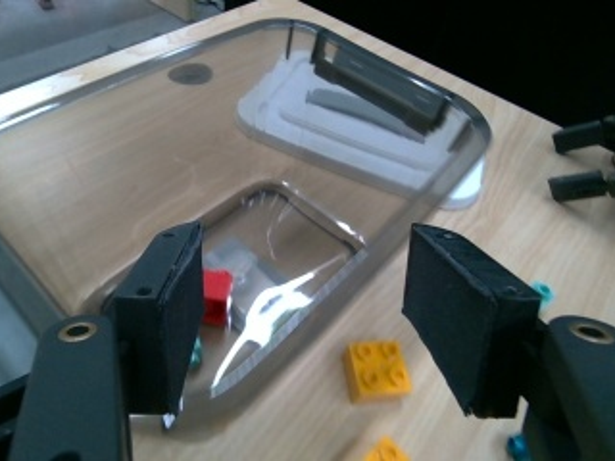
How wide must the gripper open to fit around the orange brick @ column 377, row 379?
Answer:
3.4 cm
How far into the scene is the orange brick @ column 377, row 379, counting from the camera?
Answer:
23.8 cm
